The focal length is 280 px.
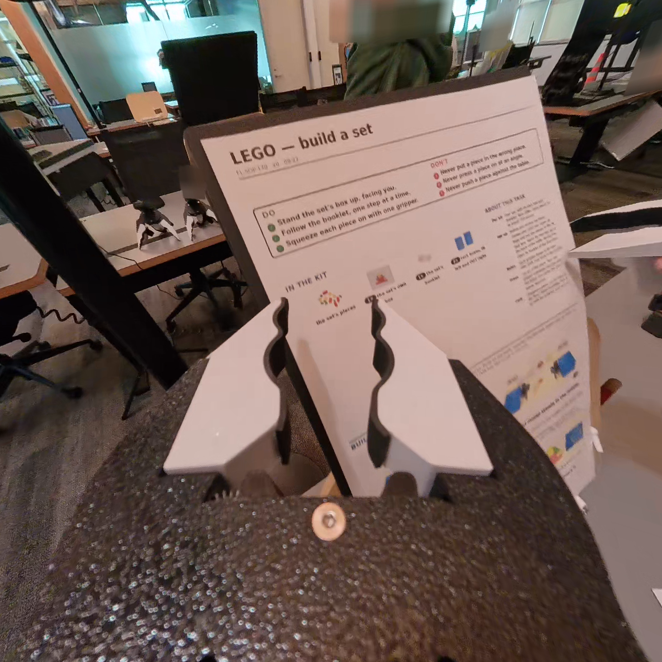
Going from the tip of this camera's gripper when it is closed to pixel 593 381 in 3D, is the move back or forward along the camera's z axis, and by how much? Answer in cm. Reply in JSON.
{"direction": "forward", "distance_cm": 15.3}

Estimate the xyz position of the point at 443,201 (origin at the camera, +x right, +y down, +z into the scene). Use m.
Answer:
(0.083, -0.095, 0.205)

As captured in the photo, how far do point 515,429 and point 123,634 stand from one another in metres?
0.084

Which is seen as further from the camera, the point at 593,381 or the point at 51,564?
the point at 51,564

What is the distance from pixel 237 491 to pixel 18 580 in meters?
1.688

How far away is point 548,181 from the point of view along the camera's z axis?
24.4 cm

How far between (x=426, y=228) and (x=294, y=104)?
1930mm

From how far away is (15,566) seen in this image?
40.71 inches

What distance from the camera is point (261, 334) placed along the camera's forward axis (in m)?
0.106

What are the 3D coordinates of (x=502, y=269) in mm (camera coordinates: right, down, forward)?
(142, -51, 230)

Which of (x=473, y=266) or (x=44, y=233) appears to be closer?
(x=473, y=266)

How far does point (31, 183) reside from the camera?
259mm

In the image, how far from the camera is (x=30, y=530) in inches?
43.90

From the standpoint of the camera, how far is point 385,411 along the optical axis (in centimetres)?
7.6

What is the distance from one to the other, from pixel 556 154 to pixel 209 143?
4.785 m

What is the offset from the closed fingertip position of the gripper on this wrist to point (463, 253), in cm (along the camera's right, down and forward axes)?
(10.2, -4.5, 6.2)

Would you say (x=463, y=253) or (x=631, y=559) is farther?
(x=631, y=559)

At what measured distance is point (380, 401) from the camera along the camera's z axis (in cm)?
7.9

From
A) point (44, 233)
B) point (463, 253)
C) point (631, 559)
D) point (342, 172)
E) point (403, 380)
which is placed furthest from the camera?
point (631, 559)

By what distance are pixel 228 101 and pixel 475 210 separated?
3.721ft

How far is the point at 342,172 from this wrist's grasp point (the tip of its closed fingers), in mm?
90

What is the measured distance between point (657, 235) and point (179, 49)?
1.148m

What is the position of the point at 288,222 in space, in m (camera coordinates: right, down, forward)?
(-0.025, -0.065, 0.167)

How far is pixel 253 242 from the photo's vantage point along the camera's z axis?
162mm

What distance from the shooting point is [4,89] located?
367.7 cm

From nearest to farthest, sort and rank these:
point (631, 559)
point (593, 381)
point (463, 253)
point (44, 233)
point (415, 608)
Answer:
point (415, 608)
point (463, 253)
point (44, 233)
point (593, 381)
point (631, 559)

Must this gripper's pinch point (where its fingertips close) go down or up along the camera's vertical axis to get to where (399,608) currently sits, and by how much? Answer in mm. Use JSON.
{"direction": "down", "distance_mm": 55}
